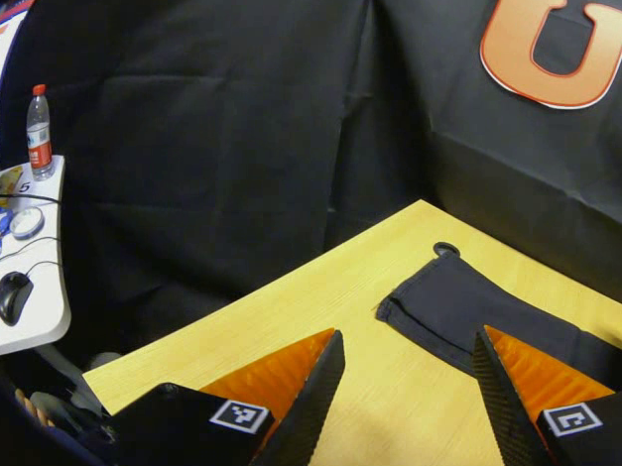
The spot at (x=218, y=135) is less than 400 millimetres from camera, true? no
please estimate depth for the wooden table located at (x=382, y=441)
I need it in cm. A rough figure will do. 24 centimetres from the camera.
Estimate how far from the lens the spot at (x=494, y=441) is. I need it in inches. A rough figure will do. Roughly 9 inches from the viewpoint.
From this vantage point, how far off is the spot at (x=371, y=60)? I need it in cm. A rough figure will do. Approximately 61 centimetres.
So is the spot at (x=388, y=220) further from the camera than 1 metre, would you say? no
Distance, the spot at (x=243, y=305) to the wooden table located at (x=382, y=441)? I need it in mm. It's about 232 millimetres.
